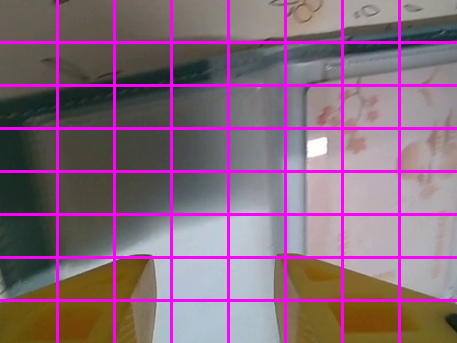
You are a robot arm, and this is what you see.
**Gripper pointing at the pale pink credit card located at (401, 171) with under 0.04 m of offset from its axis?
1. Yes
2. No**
2.

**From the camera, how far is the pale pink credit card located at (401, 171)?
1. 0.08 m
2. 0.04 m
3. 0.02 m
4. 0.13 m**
4.

